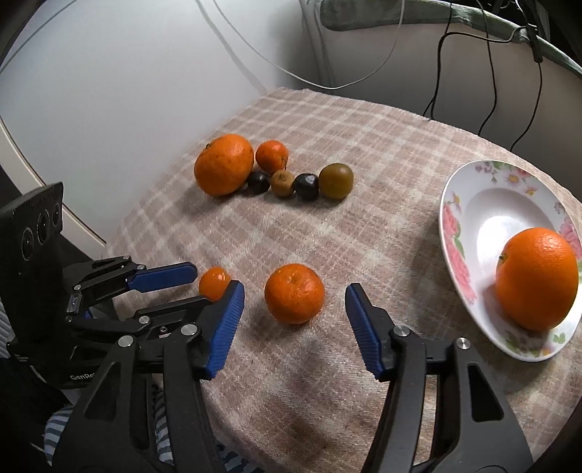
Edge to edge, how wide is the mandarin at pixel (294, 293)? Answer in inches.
1.5

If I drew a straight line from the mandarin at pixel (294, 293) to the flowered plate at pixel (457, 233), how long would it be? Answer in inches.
4.9

